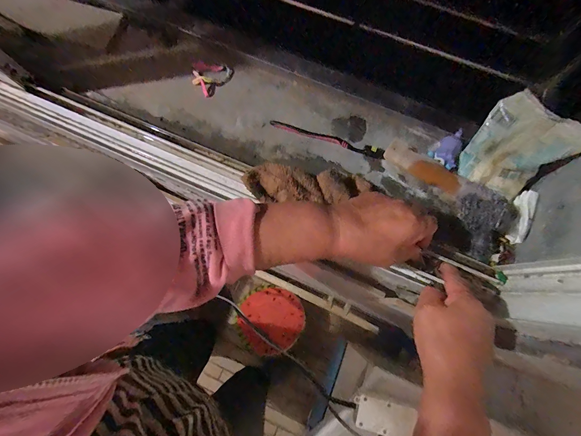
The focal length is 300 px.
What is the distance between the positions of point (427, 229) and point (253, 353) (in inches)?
36.87

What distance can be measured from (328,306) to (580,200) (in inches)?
30.81

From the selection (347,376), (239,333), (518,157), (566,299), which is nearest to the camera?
(566,299)

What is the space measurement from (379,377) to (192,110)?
0.562 meters

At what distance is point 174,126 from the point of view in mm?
471

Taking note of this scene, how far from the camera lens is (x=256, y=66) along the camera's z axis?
0.492m

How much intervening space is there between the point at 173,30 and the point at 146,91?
0.403 ft

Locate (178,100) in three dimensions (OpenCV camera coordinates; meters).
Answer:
(-0.183, -0.191, 0.485)

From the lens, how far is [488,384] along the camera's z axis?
2.363ft

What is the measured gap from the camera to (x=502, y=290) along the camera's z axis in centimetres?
38.3

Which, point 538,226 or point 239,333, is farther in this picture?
point 239,333

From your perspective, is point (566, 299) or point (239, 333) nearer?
point (566, 299)

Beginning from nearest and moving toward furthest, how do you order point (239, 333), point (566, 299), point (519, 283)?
1. point (566, 299)
2. point (519, 283)
3. point (239, 333)

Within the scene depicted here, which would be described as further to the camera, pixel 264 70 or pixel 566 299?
pixel 264 70

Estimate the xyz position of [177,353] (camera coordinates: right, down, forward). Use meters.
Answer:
(-0.404, 0.484, 1.059)

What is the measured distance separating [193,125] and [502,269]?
0.498 meters

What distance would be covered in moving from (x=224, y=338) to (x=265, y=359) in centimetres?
16.6

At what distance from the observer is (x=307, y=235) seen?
0.996 feet

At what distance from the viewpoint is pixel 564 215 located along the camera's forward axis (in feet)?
1.169

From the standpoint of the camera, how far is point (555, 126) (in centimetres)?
37.5

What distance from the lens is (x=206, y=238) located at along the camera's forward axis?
0.276 m

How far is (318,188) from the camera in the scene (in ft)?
1.353

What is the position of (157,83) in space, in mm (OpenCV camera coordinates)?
(-221, -223, 491)
